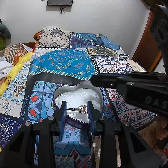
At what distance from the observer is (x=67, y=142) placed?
111mm

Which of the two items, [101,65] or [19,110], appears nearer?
[19,110]

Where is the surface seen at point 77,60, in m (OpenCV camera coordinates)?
(-0.023, -0.084, 0.280)

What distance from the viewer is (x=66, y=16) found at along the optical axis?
94.4 centimetres

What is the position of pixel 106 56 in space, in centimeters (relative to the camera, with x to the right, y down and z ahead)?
(11.0, -13.3, 35.9)

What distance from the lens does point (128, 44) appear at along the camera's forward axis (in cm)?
167.4

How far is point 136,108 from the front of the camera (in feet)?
0.490

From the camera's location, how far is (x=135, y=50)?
1.776 meters

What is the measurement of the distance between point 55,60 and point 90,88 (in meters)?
0.144

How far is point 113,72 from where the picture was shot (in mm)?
275

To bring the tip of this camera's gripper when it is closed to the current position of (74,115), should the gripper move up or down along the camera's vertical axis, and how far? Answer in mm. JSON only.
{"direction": "down", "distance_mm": 20}

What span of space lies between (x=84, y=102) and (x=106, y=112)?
6.1 cm

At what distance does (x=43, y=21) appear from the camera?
0.876 m

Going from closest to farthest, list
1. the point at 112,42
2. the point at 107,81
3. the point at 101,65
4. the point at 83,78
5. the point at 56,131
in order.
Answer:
the point at 56,131
the point at 107,81
the point at 83,78
the point at 101,65
the point at 112,42

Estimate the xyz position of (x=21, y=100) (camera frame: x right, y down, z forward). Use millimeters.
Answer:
(-160, 44, 156)

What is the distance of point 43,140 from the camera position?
0.151 feet

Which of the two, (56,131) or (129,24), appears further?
(129,24)

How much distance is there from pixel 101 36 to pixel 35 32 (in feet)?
3.697

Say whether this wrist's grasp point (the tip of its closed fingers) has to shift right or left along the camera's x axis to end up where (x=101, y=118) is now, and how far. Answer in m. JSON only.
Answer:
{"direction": "right", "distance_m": 0.030}

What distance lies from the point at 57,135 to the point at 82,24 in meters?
1.545

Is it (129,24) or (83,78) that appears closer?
(83,78)

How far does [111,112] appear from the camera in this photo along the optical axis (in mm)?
164

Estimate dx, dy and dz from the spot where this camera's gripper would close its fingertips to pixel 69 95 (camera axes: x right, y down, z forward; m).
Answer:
(-0.019, -0.010, 0.028)

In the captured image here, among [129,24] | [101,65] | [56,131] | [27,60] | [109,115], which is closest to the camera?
[56,131]

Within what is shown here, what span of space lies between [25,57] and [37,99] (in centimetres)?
36.2

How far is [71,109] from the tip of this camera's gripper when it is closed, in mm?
17

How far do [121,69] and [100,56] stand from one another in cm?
12.0
